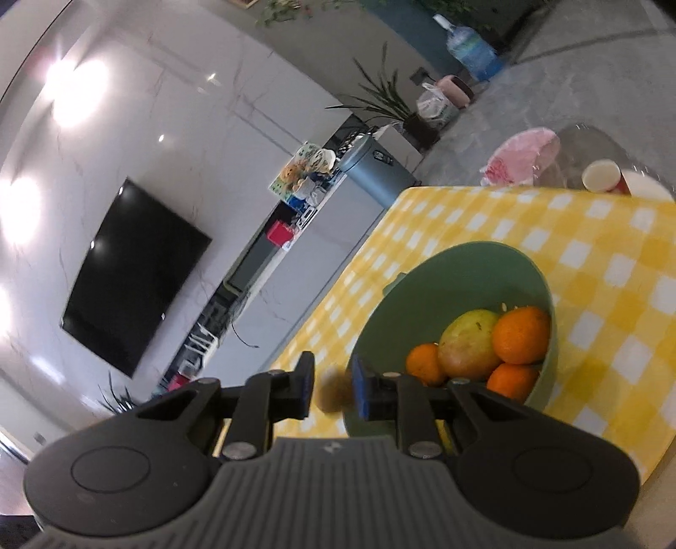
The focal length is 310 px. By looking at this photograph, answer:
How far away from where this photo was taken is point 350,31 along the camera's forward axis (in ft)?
5.579

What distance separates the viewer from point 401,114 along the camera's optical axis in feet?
5.907

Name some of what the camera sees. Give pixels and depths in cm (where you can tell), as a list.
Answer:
- yellow-green mango [469, 344]: 23.2 cm
- yellow-checked bench [592, 262]: 21.3 cm
- kiwi [332, 391]
- green bowl [456, 287]: 29.3 cm

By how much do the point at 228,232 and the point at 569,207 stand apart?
190.7 centimetres

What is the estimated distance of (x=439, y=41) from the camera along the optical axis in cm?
181.6

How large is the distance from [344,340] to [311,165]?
1.598 metres

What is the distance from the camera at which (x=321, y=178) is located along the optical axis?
189.1 centimetres

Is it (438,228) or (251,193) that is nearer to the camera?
(438,228)

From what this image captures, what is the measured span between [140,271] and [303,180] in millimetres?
1186

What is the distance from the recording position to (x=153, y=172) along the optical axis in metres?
1.681

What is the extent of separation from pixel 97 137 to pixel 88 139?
77 mm

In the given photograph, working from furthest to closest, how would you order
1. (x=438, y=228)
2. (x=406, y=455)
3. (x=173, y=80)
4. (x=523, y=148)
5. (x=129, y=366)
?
(x=129, y=366), (x=173, y=80), (x=523, y=148), (x=438, y=228), (x=406, y=455)

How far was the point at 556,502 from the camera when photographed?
0.034 meters

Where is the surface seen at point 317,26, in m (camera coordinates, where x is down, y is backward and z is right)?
(-1.756, -1.648, -0.107)

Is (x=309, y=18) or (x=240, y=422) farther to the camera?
(x=309, y=18)

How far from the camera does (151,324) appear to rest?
73.72 inches

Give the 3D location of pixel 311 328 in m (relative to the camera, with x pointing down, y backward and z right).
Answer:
(0.092, -0.631, -0.044)

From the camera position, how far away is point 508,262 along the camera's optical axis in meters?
0.226
